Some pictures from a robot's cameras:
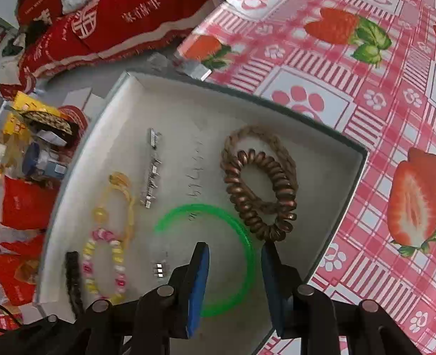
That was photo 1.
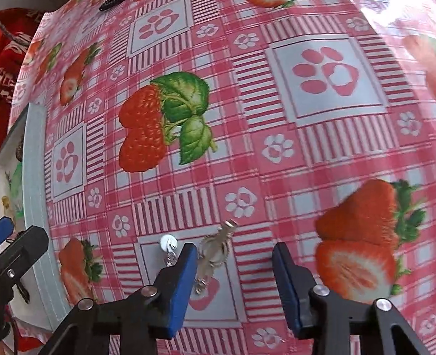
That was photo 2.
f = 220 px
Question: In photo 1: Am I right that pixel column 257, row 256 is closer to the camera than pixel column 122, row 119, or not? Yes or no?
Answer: yes

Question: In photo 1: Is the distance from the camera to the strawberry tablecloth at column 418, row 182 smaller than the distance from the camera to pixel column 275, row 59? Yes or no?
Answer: yes

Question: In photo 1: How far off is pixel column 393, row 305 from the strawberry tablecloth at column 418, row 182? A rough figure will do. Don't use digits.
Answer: ninety millimetres

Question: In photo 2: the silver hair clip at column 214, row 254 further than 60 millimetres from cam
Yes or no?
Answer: yes

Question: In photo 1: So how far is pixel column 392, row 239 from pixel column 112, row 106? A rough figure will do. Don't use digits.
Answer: two hundred fifty-six millimetres

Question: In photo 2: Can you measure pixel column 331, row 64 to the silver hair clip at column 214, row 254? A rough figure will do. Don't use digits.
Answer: one hundred fifty-three millimetres

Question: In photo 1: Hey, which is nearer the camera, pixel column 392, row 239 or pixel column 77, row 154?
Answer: pixel column 392, row 239

